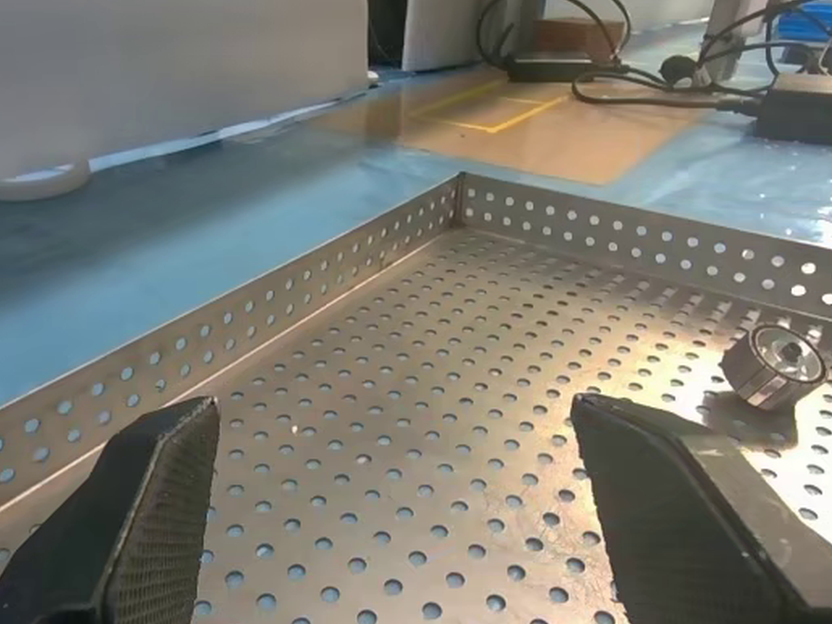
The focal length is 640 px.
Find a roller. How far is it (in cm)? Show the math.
Pixel: (774, 367)
Edges: (737, 393), (809, 339)
Size in pixels = √((809 − 737)² + (393 − 339)²) = 90 px
True size ≈ 3.9 cm
Depth = focal length × true size ÷ size in pixels = 640 × 3.9 ÷ 90 = 27.7 cm
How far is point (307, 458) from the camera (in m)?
0.265
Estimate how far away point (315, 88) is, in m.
0.766
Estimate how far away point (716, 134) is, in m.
0.661
